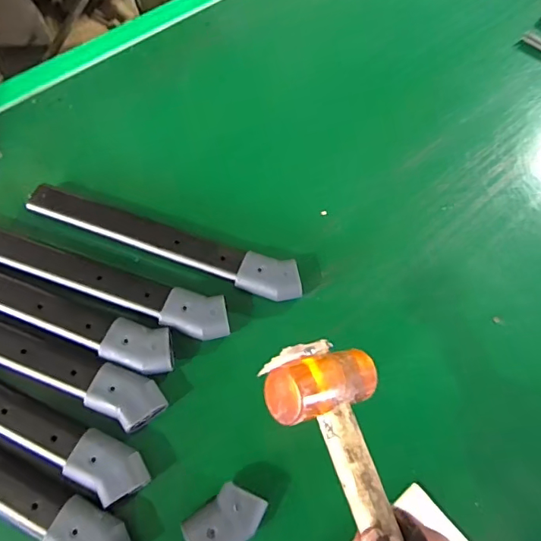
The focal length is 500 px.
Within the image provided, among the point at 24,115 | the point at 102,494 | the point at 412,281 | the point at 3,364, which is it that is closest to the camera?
the point at 102,494

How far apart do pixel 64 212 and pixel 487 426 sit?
1.959 feet

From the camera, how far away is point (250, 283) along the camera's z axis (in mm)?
625

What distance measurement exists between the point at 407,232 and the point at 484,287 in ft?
0.42

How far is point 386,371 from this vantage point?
23.58 inches

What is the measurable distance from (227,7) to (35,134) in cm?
39.7

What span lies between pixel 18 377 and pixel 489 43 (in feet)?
3.00

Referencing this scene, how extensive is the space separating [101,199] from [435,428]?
20.33 inches

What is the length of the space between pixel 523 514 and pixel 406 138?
537mm

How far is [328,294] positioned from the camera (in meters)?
0.65

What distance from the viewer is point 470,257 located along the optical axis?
0.67 meters

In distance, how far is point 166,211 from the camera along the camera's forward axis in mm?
673

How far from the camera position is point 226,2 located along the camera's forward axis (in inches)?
34.22

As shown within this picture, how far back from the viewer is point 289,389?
1.302 feet

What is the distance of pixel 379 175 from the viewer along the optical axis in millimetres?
730

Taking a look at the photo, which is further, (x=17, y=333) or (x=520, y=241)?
(x=520, y=241)

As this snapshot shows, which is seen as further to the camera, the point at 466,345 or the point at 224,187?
the point at 224,187

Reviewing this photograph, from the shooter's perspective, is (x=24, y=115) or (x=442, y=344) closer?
(x=442, y=344)

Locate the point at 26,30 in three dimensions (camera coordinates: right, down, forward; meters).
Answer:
(-0.848, -0.846, 1.777)

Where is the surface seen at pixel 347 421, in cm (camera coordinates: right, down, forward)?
(6.5, 12.4, 40.8)

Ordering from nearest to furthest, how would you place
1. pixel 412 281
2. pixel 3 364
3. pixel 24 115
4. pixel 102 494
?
pixel 102 494 < pixel 3 364 < pixel 412 281 < pixel 24 115

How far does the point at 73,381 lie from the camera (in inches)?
22.39

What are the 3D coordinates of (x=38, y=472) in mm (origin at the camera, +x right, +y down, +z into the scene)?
(-234, 205, 530)
